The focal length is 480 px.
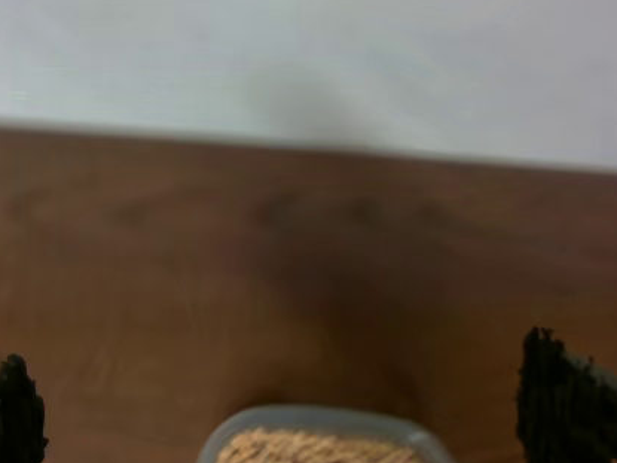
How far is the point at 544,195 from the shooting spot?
0.537 metres

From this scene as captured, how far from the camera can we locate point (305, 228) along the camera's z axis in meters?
0.473

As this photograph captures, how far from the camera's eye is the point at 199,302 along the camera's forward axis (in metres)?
0.417

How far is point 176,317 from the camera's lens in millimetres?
406

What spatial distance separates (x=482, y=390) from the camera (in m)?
0.413

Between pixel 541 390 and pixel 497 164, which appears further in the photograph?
pixel 497 164

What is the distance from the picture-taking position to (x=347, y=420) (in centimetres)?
31.8

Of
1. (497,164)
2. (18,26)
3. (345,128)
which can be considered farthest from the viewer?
(497,164)

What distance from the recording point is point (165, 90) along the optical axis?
0.458m

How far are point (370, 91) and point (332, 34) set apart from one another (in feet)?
0.250

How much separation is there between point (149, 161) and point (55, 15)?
159 mm

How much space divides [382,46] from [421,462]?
0.330 meters

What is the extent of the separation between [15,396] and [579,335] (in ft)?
1.553

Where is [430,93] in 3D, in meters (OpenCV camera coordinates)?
(0.116, -0.134, 0.475)

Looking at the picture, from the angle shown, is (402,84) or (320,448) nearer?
(320,448)

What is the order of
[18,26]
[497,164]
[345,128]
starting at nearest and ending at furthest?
1. [18,26]
2. [345,128]
3. [497,164]

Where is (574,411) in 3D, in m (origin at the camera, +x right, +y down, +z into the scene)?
(0.041, 0.028, 0.079)

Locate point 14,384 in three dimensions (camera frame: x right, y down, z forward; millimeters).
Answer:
(-57, 30, 88)

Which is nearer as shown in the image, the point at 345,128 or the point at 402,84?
the point at 402,84

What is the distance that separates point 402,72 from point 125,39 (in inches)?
9.91

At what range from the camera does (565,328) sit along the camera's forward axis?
45.5cm

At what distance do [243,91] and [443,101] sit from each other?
198 millimetres

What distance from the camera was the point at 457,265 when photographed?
1.556ft
